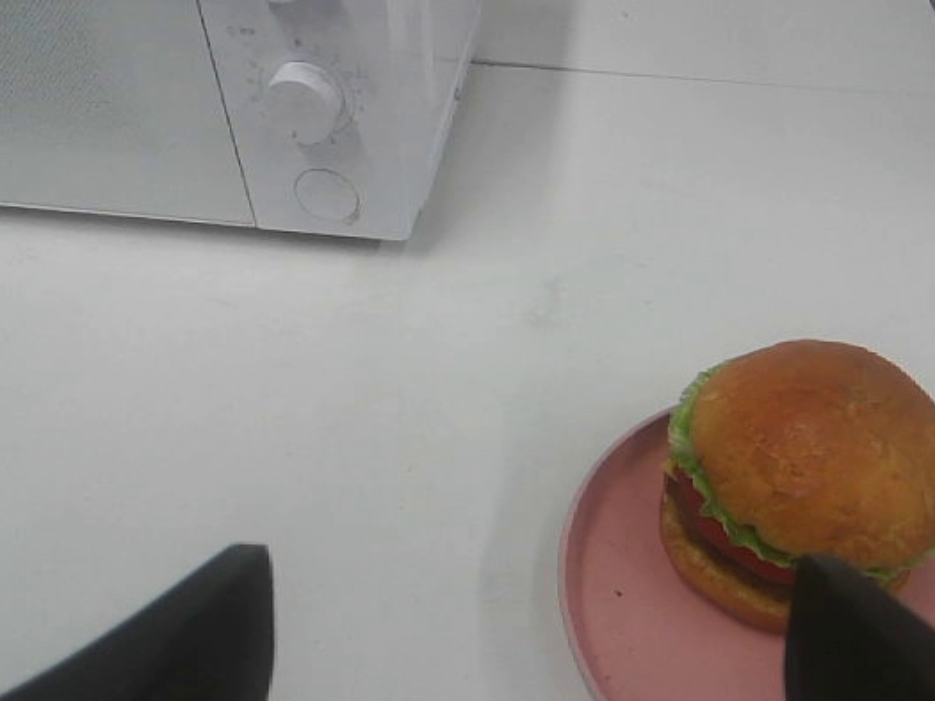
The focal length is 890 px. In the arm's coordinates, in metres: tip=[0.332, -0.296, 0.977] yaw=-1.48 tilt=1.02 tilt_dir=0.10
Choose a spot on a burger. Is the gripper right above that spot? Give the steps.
Burger: at (811, 470)
Spot straight below the gripper: below the picture
Error right in the picture ≈ 0.100 m
Error up in the picture ≈ 0.119 m
Picture right, in the arm's axes = (cos(yaw), sin(yaw)) = (cos(-1.48), sin(-1.48)) = (0.091, -0.996)
Picture up, in the arm's axes = (-sin(yaw), cos(yaw)) = (0.996, 0.091)
Move = error right · picture right + error up · picture up = 0.100 · (0.091, -0.996) + 0.119 · (0.996, 0.091) = (0.128, -0.089) m
New position = tip + move = (0.332, -0.296) + (0.128, -0.089) = (0.460, -0.385) m
Length of the move = √(0.128² + (-0.089)²) = 0.156 m
Lined up (within 0.02 m)? 0.156 ≥ 0.02, so no
